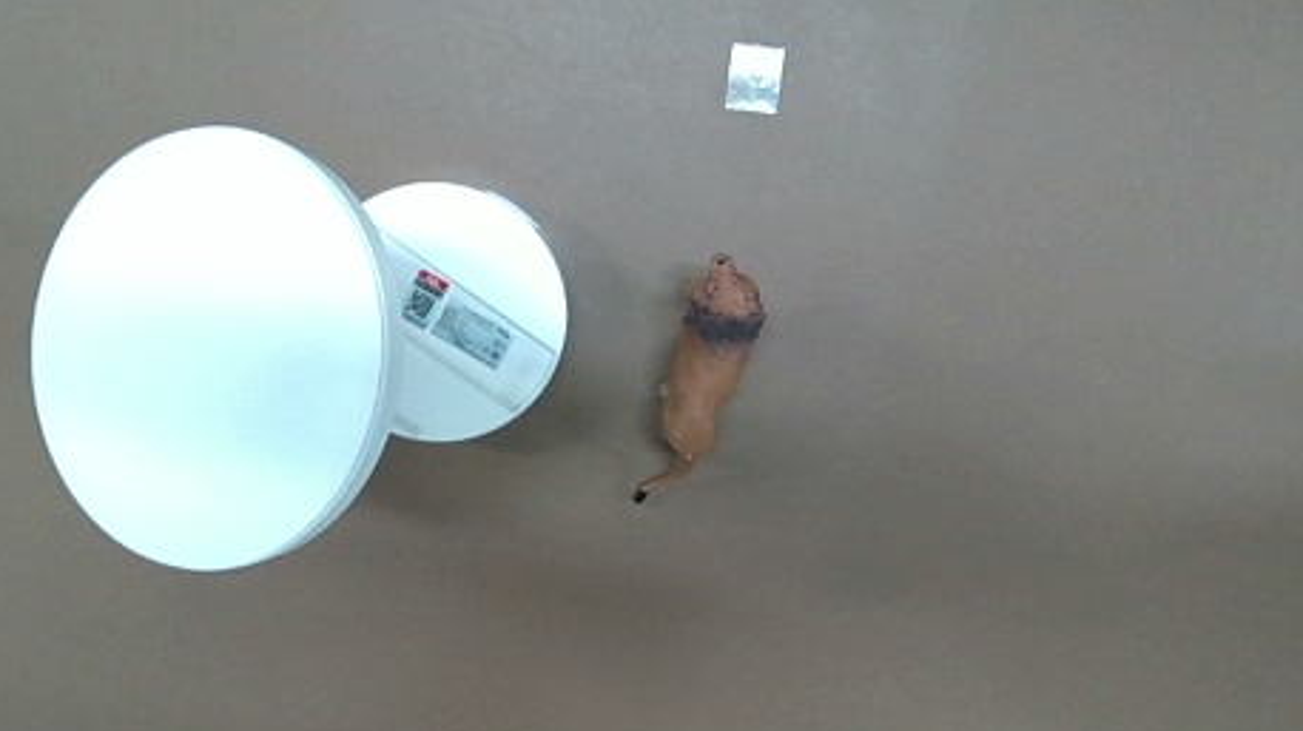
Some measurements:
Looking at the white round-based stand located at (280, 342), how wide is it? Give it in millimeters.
102 mm

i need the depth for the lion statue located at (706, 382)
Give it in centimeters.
47.8 cm

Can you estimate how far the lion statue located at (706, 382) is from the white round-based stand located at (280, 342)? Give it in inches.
9.4 in

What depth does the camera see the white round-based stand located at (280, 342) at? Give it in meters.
0.278 m

